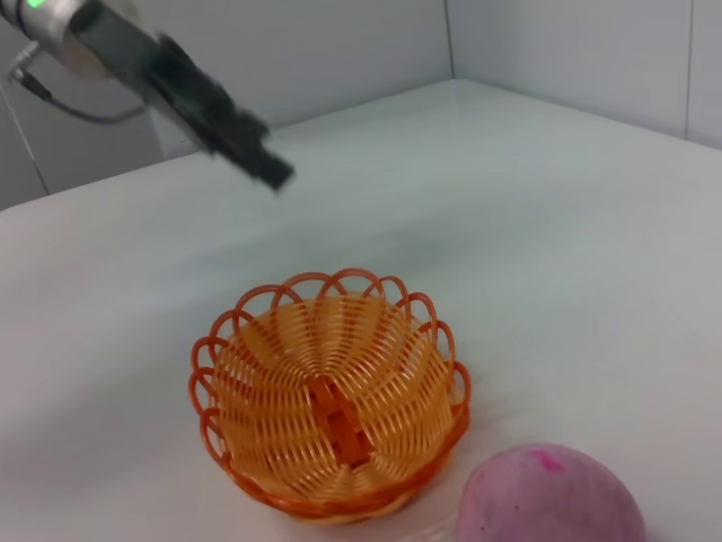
Question: Compared with the point at 609,396, is the point at 597,92 closer to the camera?
A) Yes B) No
Answer: B) No

Question: Find how much deeper the point at 100,428 is than the point at 334,448 in this image.
A) 0.058 meters B) 0.030 meters C) 0.016 meters D) 0.008 meters
Answer: A) 0.058 meters

Question: What's the distance to the point at 525,267 from the camera position?
A) 0.453 meters B) 0.214 meters
Answer: A) 0.453 meters

